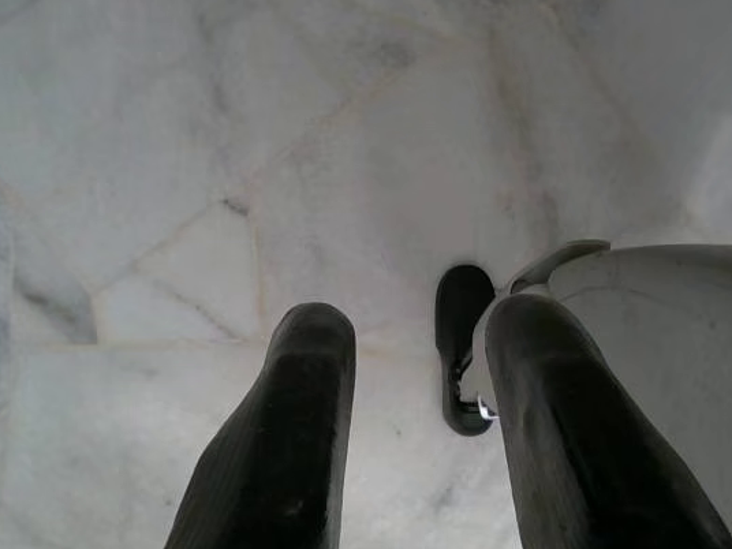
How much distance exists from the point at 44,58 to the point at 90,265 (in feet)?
0.797

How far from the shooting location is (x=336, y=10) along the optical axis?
2.090 feet

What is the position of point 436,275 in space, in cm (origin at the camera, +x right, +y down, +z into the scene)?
(8.1, 0.0, 63.9)

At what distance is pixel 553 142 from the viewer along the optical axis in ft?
2.072

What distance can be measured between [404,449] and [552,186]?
0.350m

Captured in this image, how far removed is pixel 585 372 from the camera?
0.072 meters

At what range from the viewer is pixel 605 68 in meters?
0.629

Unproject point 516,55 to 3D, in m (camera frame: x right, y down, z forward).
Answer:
(0.172, -0.250, 0.632)

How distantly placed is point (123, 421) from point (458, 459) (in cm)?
40.0

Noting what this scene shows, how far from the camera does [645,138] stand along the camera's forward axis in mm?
628

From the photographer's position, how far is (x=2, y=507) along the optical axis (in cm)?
68.0

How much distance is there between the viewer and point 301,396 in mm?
69

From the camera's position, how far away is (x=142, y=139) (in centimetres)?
65.4

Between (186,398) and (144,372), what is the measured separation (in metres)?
0.059

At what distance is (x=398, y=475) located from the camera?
2.125 feet

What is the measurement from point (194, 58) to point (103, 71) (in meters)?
0.108

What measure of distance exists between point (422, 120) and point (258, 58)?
0.199 metres

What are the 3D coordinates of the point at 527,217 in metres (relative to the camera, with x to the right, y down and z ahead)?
(0.186, -0.065, 0.634)
